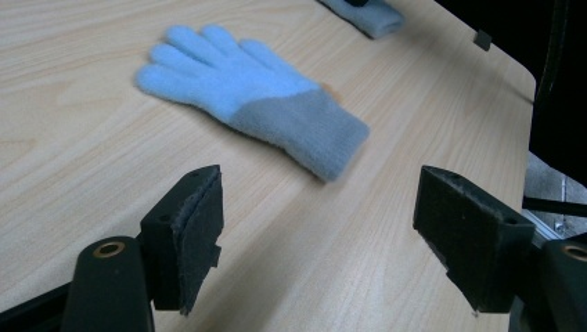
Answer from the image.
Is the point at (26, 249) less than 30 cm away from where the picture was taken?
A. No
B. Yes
B.
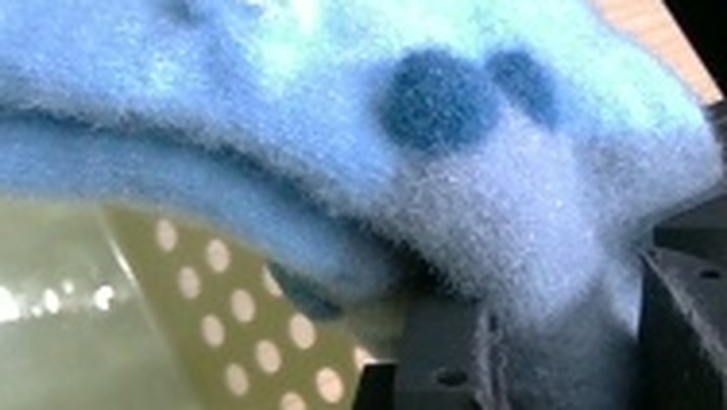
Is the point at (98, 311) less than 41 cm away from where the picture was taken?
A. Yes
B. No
A.
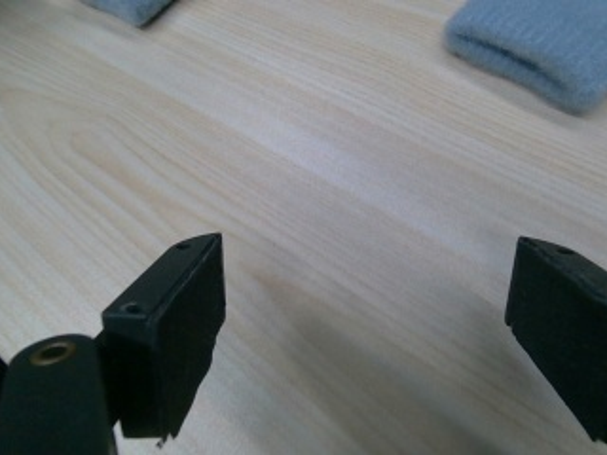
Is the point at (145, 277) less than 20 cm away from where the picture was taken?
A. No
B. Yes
B.
